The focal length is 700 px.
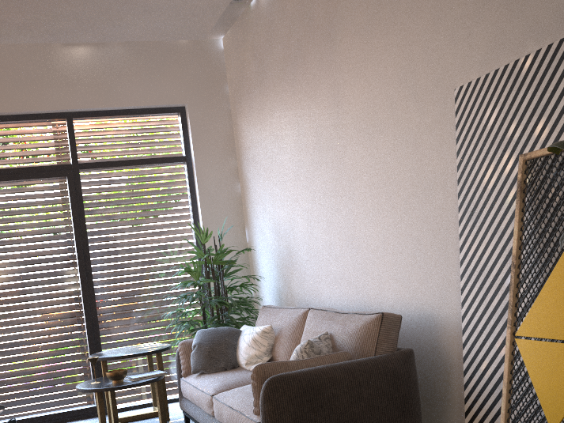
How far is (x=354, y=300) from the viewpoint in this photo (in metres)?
4.89

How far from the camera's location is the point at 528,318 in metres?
2.90

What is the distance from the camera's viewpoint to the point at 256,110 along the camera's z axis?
643 cm

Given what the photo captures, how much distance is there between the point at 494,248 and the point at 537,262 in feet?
0.96

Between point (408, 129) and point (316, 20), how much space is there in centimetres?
143

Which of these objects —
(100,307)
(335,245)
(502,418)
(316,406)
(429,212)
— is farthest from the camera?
(100,307)

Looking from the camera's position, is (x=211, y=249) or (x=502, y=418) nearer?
(x=502, y=418)

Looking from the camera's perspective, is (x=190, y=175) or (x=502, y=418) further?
(x=190, y=175)

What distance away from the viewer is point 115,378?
546 cm

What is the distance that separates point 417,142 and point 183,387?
2671mm

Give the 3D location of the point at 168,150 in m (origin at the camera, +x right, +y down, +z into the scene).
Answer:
(-1.14, -0.61, 7.06)

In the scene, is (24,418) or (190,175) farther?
(190,175)

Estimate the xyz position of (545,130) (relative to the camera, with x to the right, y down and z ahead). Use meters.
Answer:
(1.09, -0.33, 3.00)

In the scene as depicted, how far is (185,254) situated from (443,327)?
364cm

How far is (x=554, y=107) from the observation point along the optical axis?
2.96 m

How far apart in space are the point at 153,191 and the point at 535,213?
4.61 metres

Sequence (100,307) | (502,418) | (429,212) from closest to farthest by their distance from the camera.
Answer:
1. (502,418)
2. (429,212)
3. (100,307)

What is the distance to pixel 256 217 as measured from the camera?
6.71 metres

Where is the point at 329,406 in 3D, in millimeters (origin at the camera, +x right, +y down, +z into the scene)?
(248, 1014, 3580)

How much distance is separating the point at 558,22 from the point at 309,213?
9.20 ft

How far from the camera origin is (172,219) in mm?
6995

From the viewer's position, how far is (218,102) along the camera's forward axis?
7.11 m

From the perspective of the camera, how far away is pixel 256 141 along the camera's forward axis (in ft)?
21.4
